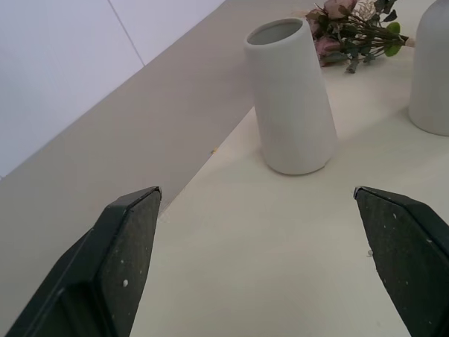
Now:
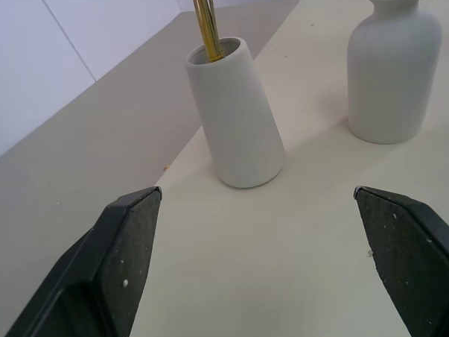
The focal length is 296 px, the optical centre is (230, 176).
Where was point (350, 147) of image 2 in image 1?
[408, 139]
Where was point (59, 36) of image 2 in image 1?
[114, 20]
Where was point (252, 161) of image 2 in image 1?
[302, 147]
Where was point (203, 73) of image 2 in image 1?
[261, 54]
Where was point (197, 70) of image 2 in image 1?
[255, 50]
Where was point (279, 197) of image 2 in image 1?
[328, 186]
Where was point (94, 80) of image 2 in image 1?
[143, 64]
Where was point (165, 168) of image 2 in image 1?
[212, 151]
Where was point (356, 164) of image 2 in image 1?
[414, 156]
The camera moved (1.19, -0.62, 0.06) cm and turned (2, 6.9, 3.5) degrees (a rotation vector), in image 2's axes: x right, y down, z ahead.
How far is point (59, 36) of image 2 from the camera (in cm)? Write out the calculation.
Match in image 1: (114, 20)
Lens distortion: small
Corrected for the turn = (114, 20) rotated by (-2, -6.9, -3.5) degrees = (64, 33)
Shift in x = 64 - 59 = 5 px, too small to triangulate
Depth by eye ≈ 61.4 cm
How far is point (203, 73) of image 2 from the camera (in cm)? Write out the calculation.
Match in image 1: (261, 54)
Lens distortion: small
Corrected for the turn = (261, 54) rotated by (-2, -6.9, -3.5) degrees = (218, 66)
Shift in x = 218 - 203 = 15 px
Pixels from centre = 218 - 230 = -12 px
Depth = (focal length × move right - pixels from centre × move ahead) / shift = (296 × 1.19 - (-12) × 0.06) / 15 = (352.24 - (-0.72)) / 15 = 352.96 / 15 = 23.5 cm
